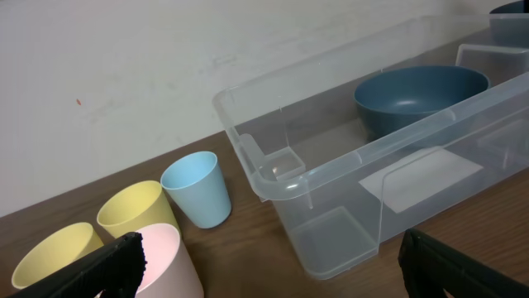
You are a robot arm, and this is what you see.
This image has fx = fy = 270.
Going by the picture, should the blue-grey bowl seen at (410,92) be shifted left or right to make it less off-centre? left
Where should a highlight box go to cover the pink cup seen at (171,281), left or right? left
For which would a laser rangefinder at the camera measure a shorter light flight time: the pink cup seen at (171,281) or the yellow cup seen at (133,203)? the pink cup
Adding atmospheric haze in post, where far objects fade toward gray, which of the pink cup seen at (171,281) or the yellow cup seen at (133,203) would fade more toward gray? the yellow cup
